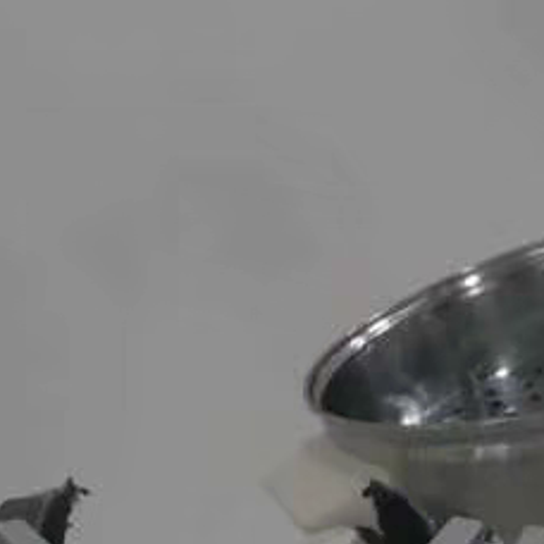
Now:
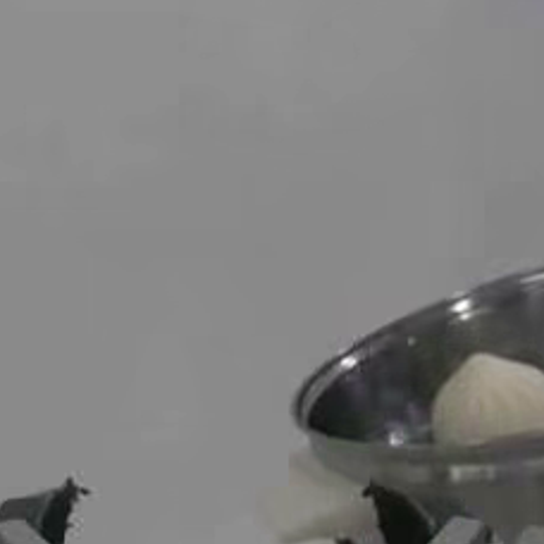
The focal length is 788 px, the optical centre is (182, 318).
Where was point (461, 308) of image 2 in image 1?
[471, 283]
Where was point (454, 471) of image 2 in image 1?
[475, 450]
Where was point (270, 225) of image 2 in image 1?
[263, 208]
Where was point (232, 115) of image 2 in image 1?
[220, 97]
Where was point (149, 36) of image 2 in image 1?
[131, 18]
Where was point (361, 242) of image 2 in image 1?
[355, 222]
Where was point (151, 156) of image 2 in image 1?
[138, 141]
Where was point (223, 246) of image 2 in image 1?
[214, 232]
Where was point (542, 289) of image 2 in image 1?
out of view
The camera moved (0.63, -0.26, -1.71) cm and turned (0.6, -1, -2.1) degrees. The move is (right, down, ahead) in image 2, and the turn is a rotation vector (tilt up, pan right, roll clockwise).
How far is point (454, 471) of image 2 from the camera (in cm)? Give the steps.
Same point in image 1: (475, 450)
Lens distortion: small
Corrected for the turn = (475, 450) rotated by (-0.6, 1, 2.1) degrees = (486, 470)
Parallax in x = 486 - 454 = 32 px
Pixels from centre = 486 - 182 = 304 px
Depth = (focal length * move right - pixels from centre * move ahead) / parallax = (788 * 0.63 - 304 * (-1.71)) / 32 = (496.44 - (-519.84)) / 32 = 1016.28 / 32 = 31.8 cm
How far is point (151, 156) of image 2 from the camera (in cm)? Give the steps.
Same point in image 1: (138, 141)
Lens distortion: small
Corrected for the turn = (138, 141) rotated by (-0.6, 1, 2.1) degrees = (158, 149)
Parallax in x = 158 - 151 = 7 px, too small to triangulate
Estimated depth ~ 67.3 cm
